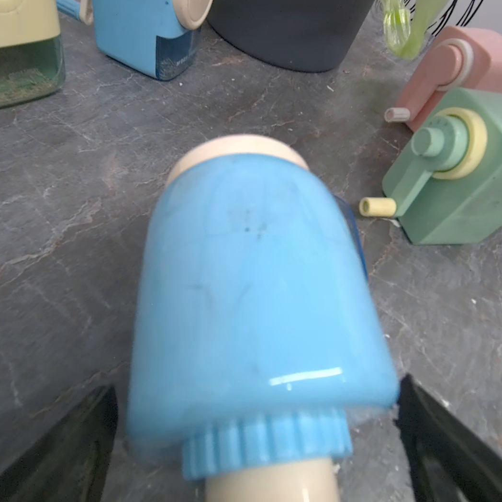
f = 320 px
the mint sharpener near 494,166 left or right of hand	right
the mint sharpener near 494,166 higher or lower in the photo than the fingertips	higher
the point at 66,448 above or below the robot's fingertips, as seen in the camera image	below
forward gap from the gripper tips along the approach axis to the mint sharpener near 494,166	8.6 cm
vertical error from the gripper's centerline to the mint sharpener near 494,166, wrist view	3.9 cm up
